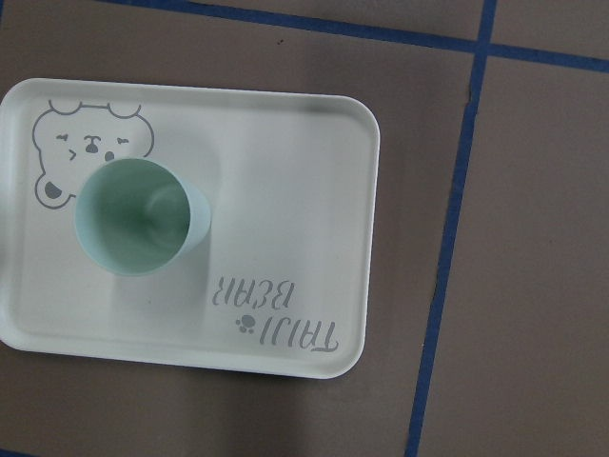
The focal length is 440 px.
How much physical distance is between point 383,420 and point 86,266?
0.272 meters

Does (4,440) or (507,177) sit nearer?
(507,177)

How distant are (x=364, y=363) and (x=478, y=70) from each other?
24.8 cm

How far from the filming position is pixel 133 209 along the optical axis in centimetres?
34.2

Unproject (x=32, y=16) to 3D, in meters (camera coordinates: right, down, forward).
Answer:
(-0.226, -0.174, 0.362)

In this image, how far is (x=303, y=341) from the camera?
0.353m

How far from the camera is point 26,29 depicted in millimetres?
362

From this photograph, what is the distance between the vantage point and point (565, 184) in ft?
1.124

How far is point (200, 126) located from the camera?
355mm

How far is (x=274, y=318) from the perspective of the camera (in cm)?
35.4

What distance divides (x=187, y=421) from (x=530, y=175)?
0.338 metres

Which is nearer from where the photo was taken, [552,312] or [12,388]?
[552,312]

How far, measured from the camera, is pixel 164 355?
0.356m

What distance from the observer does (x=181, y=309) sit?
35.8 cm

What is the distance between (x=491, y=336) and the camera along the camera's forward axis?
34.7 cm

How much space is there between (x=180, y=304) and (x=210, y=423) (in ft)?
0.330

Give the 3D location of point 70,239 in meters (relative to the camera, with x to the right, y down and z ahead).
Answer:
(-0.193, 0.010, 0.362)

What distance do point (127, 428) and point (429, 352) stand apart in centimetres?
25.5

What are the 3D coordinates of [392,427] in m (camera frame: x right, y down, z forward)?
(0.069, 0.161, 0.352)

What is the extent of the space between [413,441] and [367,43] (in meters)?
0.319
